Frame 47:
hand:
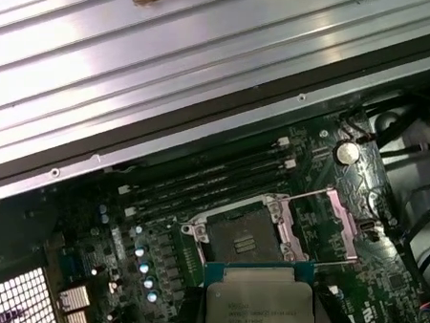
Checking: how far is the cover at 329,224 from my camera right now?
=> As far as I can tell, the cover at 329,224 is 13 inches from the camera.
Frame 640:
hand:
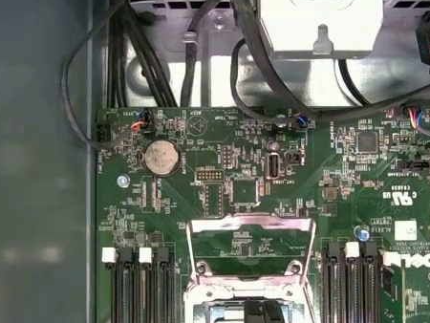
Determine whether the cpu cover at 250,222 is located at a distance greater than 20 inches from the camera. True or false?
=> False
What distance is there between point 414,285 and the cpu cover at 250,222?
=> In the real scene, point 414,285 and the cpu cover at 250,222 are separated by 4 inches, point to point.
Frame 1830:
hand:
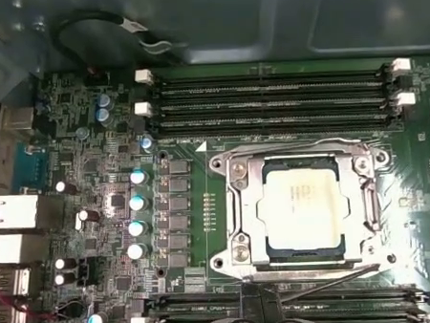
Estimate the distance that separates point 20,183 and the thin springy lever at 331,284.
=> The distance separating point 20,183 and the thin springy lever at 331,284 is roughly 7 inches.
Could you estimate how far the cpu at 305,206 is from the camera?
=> The distance from the camera to the cpu at 305,206 is 8 inches.
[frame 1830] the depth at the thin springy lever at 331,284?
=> The camera's distance to the thin springy lever at 331,284 comes out to 8 inches.
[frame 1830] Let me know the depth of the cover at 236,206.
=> Relative to the camera, the cover at 236,206 sits at a depth of 8 inches.
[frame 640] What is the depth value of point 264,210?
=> The camera depth at point 264,210 is 9 inches.
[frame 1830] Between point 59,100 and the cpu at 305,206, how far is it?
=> The Euclidean distance from the cpu at 305,206 to point 59,100 measures 6 inches.
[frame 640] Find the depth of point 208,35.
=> Measured from the camera, point 208,35 is 10 inches away.
